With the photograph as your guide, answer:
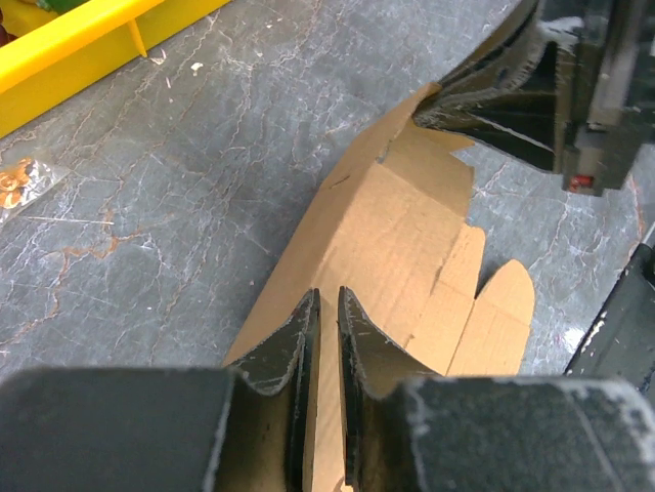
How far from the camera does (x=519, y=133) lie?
17.8cm

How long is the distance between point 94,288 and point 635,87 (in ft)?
0.872

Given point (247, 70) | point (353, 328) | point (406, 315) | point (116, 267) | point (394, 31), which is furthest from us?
point (394, 31)

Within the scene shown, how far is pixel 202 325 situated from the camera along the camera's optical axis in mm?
248

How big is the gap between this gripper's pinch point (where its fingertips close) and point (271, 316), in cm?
5.1

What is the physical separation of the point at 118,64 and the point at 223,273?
151 millimetres

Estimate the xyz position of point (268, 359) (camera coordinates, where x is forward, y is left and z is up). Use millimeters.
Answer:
(84, 14, -23)

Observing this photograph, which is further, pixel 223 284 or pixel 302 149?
pixel 302 149

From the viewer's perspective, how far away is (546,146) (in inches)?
6.83

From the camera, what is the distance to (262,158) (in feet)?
0.909

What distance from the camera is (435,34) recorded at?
0.334 meters

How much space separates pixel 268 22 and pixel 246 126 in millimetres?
88

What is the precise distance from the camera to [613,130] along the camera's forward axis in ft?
0.409

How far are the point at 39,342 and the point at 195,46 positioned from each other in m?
0.215

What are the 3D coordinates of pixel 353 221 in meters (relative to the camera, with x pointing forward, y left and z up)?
(0.167, -0.008, 0.010)

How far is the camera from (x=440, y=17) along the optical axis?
0.339m

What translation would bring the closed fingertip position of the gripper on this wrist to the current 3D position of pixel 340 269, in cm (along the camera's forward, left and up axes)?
(1.4, -0.5, 1.1)

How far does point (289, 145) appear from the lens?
0.284 metres

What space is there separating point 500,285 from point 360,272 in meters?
0.162

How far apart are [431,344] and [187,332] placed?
152 millimetres

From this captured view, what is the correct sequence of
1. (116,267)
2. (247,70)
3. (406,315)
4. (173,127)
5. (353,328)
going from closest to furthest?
(353,328) < (406,315) < (116,267) < (173,127) < (247,70)

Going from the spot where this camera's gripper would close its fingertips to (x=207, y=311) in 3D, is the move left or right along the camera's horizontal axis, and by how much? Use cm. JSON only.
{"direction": "left", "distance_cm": 7.7}

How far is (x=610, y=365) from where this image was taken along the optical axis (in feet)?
1.030

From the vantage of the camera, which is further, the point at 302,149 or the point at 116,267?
the point at 302,149

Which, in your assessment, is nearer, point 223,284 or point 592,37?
point 592,37

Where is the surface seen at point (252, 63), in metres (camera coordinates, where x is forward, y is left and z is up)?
(0.289, 0.059, 0.133)

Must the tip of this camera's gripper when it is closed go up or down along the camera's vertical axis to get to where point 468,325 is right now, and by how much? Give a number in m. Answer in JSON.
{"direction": "down", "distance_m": 0.033}
